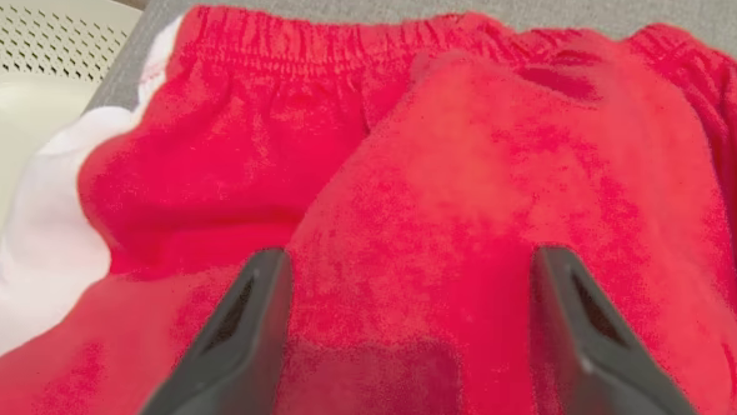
1. Judge whether the spot at pixel (106,313) lies more than 10 cm away from the camera.
(A) No
(B) Yes
(B) Yes
2. From this vantage point, how far off is the spot at pixel (667,114)?
(A) 9.1 cm
(B) 14.1 cm
(B) 14.1 cm
3. Checking: how far is the spot at pixel (139,156) from my camera right now?
(A) 110.5 cm
(B) 56.4 cm
(C) 28.8 cm
(D) 14.7 cm
(D) 14.7 cm
